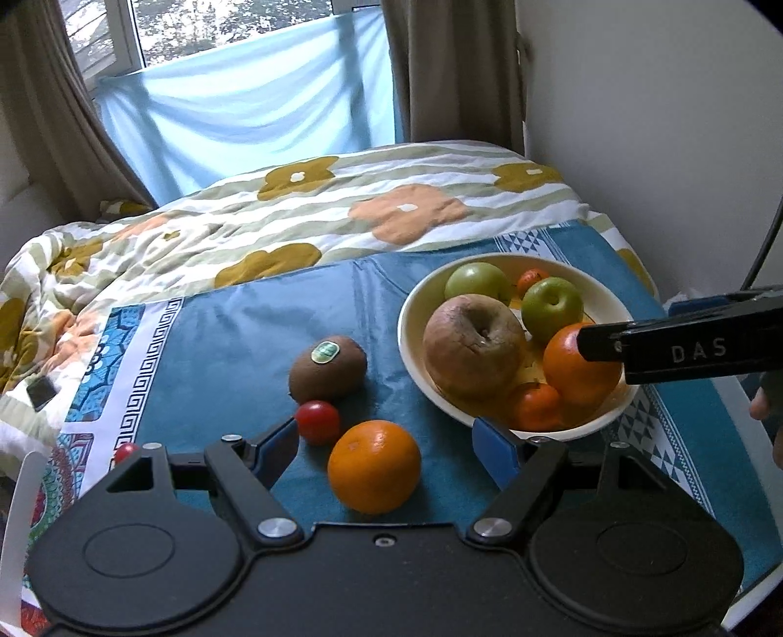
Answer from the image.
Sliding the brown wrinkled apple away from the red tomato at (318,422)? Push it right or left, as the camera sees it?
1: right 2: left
1: right
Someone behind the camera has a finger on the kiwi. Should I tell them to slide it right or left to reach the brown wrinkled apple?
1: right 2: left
1: right
